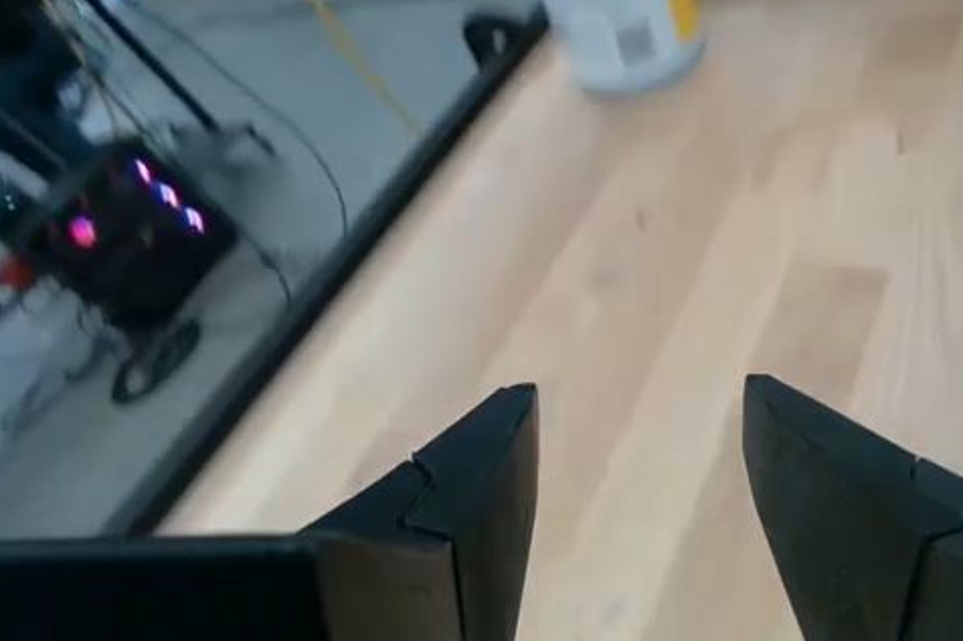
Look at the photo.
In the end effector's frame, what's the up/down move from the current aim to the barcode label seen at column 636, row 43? 2.3 inches up
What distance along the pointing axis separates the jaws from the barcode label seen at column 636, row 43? about 15.4 inches
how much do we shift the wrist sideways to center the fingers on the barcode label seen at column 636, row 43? 1.2 inches right
